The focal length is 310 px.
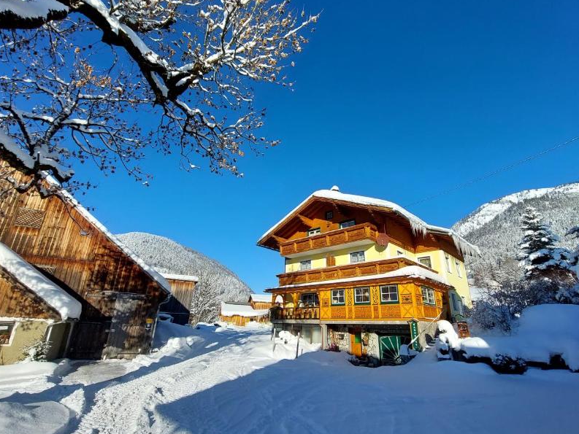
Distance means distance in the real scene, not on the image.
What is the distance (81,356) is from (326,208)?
1880 cm

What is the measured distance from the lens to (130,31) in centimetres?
535

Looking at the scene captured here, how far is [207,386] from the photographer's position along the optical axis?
417 inches

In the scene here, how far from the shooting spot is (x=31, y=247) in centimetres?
1645

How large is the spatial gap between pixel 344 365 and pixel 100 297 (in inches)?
517

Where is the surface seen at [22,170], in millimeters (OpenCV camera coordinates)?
(-4875, -868, 5786)

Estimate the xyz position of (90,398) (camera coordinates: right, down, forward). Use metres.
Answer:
(-5.33, 4.90, 8.70)

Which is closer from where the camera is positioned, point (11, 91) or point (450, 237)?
point (11, 91)

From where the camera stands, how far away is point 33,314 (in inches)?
525

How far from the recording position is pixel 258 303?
70.0 meters

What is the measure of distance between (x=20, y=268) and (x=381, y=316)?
705 inches

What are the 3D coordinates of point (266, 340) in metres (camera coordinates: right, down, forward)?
(-1.66, 9.52, 24.41)

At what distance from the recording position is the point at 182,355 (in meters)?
18.1

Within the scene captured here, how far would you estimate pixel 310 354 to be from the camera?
17.9 meters

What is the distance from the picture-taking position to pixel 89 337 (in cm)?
1624

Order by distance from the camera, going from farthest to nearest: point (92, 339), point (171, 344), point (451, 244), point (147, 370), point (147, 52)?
point (451, 244), point (171, 344), point (92, 339), point (147, 370), point (147, 52)

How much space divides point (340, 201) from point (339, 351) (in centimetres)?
1047

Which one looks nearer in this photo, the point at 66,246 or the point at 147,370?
the point at 147,370

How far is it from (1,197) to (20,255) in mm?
10959

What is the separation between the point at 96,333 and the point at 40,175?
42.9 feet

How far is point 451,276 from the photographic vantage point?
908 inches

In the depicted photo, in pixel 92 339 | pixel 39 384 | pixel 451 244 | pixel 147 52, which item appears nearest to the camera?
pixel 147 52

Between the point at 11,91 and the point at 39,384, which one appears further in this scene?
the point at 39,384
